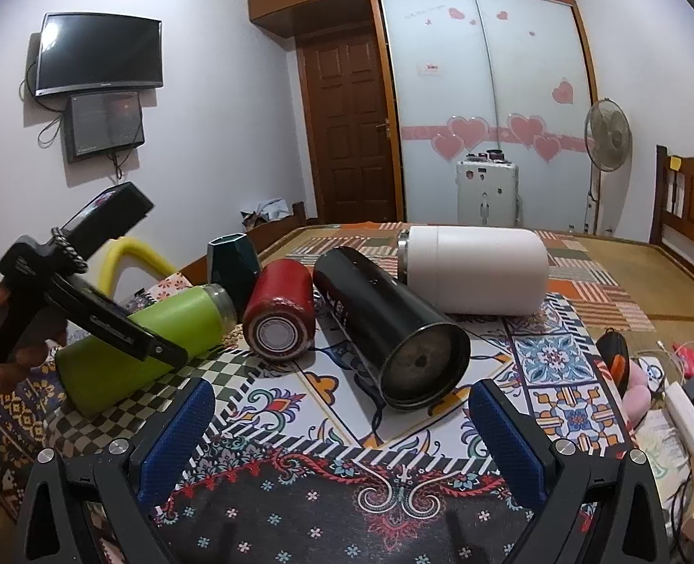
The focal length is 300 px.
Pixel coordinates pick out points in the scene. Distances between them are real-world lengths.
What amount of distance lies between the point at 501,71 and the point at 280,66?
186.2 centimetres

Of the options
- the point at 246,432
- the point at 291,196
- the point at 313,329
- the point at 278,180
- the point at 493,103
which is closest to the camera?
the point at 246,432

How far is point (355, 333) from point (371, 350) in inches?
1.09

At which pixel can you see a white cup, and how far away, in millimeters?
[477,277], 236 millimeters

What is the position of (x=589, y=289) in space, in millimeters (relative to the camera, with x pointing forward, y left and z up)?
(640, -670, -9)

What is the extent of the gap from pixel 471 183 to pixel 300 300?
1629 mm

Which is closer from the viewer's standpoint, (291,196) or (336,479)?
(336,479)

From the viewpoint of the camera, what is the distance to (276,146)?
232.0cm

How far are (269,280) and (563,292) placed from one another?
0.737m

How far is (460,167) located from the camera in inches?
61.74

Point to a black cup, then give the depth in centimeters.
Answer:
(388, 331), 16.6 centimeters

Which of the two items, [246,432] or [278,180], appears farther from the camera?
[278,180]

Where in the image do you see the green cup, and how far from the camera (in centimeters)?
(186,317), 23.8 centimeters

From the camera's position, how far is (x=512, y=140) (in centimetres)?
165.7

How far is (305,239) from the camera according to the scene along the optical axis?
1.265m

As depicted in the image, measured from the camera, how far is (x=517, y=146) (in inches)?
65.38

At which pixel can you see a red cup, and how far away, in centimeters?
(280, 317), 22.1 centimeters

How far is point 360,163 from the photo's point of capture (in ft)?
8.551

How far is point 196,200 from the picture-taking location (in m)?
1.517

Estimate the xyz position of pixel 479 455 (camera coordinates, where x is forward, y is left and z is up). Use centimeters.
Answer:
(13.9, -7.5, -9.6)

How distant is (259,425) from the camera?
177 millimetres
